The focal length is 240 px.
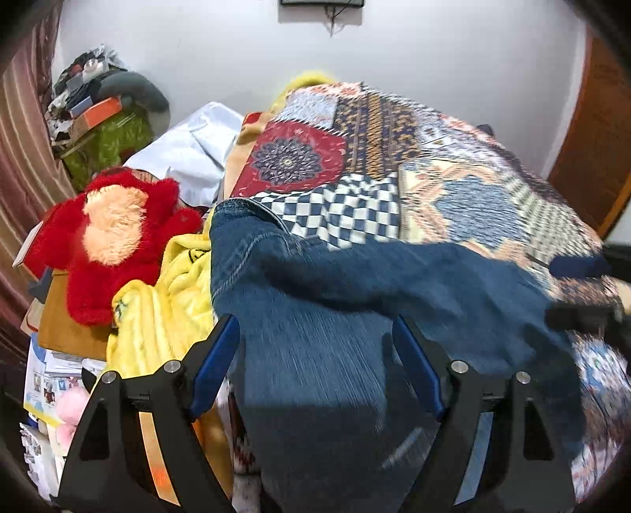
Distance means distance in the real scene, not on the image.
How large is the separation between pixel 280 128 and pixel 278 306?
376 mm

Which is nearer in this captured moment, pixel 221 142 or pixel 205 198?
pixel 205 198

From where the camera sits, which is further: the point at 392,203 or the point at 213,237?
the point at 392,203

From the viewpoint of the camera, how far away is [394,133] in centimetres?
43.0

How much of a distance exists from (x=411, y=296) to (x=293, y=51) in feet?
4.404

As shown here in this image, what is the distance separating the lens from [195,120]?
0.610 m

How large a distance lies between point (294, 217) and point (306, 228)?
0.76 inches

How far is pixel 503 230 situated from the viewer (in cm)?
23.8

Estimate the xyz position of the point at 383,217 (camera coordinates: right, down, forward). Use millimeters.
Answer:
(80, -44, 282)

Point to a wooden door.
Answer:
(595, 130)

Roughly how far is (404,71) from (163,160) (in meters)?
1.285

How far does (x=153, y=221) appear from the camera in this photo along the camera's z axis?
1.035ft

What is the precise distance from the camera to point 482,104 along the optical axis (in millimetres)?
1085

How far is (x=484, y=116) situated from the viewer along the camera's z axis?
1155 mm

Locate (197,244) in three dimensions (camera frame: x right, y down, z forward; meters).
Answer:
(-0.161, -0.012, 0.300)

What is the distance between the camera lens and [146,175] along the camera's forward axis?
1.250 feet

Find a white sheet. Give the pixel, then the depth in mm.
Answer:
(196, 154), 535 mm

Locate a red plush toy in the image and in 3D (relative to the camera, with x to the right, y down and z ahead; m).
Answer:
(114, 233), at (-0.285, -0.029, 0.253)

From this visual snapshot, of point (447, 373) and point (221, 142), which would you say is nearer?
point (447, 373)

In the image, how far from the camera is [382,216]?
0.925 ft

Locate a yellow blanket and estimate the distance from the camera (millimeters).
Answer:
(165, 308), 198 millimeters

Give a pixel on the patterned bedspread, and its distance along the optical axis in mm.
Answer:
[473, 189], 281 mm
